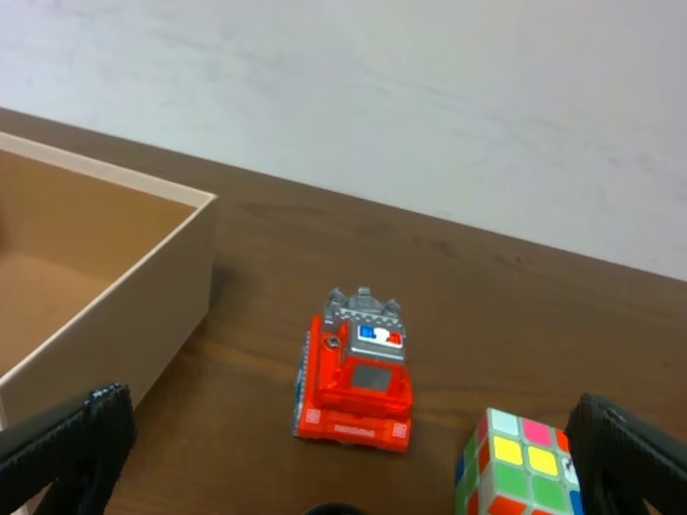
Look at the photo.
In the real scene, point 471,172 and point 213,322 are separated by 37.7 centimetres, point to point.
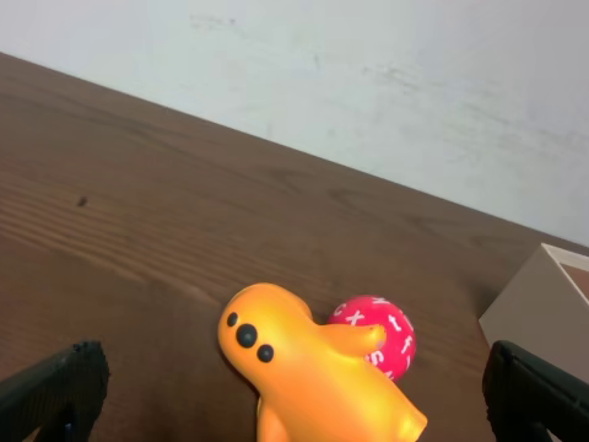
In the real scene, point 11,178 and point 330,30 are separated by 40.0 centimetres, point to point.
